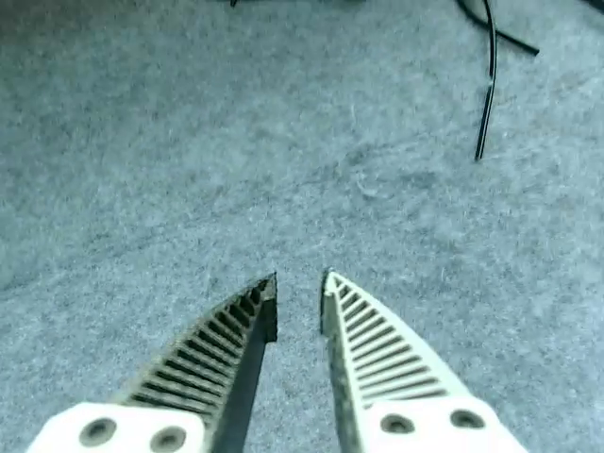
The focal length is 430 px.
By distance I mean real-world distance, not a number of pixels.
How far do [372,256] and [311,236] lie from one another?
0.04 metres

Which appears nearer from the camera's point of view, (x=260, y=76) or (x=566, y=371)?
(x=566, y=371)

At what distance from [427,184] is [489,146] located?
0.05 meters

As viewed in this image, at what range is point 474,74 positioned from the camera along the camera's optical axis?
0.32 meters

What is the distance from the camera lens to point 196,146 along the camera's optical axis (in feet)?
1.01

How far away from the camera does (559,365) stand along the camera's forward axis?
0.26 metres

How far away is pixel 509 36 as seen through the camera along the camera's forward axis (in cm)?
31.8

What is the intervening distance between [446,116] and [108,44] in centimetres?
26.4

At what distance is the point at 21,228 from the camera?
29.7cm

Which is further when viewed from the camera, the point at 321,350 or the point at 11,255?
the point at 11,255

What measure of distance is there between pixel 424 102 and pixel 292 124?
0.10 meters

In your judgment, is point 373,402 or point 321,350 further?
point 321,350

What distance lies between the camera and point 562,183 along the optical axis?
0.959ft

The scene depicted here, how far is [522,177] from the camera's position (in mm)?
294

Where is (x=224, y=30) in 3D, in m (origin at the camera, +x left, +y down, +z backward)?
(0.060, -0.153, -0.332)

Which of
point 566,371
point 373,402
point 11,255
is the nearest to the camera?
point 373,402

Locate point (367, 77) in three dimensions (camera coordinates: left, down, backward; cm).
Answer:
(-4.9, -11.1, -31.8)

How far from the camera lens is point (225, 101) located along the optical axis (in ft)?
1.04

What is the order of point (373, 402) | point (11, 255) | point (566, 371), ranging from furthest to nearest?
point (11, 255) → point (566, 371) → point (373, 402)

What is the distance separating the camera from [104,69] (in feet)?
1.07

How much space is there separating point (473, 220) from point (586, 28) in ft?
0.59

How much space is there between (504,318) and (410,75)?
0.18 m

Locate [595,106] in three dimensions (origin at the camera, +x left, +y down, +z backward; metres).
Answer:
(-0.211, -0.087, -0.305)
